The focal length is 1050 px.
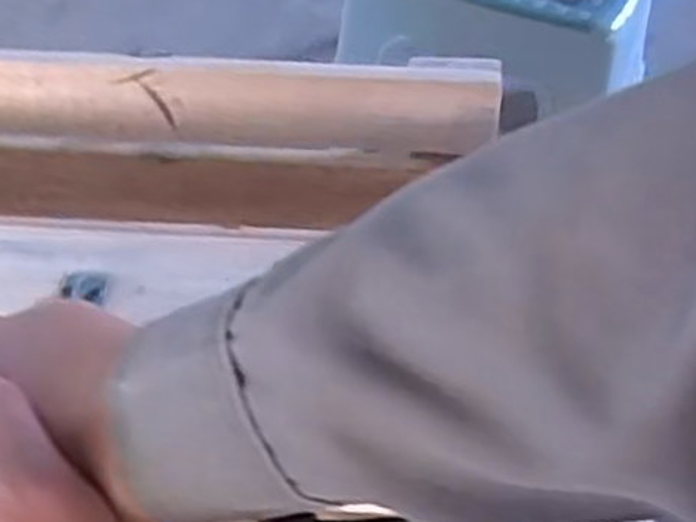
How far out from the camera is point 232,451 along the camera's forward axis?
0.327 meters

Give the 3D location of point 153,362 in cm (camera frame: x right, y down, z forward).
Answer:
(-6.1, 3.1, 33.4)

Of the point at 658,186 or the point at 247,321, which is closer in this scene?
the point at 658,186

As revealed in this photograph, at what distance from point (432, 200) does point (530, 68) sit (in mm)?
773

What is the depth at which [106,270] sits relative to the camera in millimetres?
560

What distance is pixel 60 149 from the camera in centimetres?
71.0

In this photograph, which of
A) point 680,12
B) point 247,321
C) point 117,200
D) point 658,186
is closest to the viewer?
point 658,186

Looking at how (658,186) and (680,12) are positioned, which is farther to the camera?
(680,12)

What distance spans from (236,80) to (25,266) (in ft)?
0.583

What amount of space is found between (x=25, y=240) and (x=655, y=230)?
38.4cm

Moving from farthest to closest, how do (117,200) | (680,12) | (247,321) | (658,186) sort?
(680,12)
(117,200)
(247,321)
(658,186)

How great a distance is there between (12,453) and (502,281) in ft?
0.500

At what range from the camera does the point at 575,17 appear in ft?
3.346

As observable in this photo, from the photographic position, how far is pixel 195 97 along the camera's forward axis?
666mm

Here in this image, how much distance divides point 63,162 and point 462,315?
1.590 feet

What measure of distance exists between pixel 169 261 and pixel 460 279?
293mm

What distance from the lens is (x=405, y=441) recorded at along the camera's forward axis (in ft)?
1.031

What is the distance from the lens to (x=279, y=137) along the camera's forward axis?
2.268ft

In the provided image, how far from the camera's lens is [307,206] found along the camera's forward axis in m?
0.730

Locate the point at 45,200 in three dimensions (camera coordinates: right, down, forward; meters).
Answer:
(-0.213, -0.043, 0.741)

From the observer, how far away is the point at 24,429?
1.075 feet

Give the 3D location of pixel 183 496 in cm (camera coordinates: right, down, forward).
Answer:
(-5.1, 7.2, 33.4)
